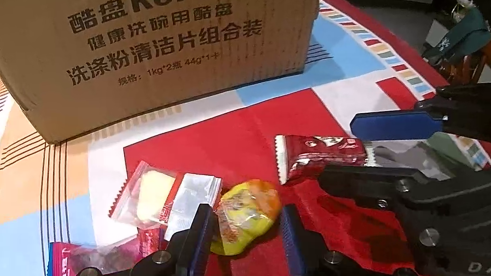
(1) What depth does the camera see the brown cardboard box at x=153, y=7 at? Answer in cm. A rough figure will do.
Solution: 12 centimeters.
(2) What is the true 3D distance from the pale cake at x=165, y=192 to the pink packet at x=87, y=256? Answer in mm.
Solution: 61 millimeters.
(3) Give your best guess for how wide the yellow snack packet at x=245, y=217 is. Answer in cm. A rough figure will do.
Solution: 4 centimeters.
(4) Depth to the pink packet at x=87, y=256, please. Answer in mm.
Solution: 106 millimeters.
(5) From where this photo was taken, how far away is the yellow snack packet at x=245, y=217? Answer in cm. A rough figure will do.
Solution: 12 centimeters.
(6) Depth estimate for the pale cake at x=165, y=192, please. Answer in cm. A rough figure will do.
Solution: 14 centimeters.
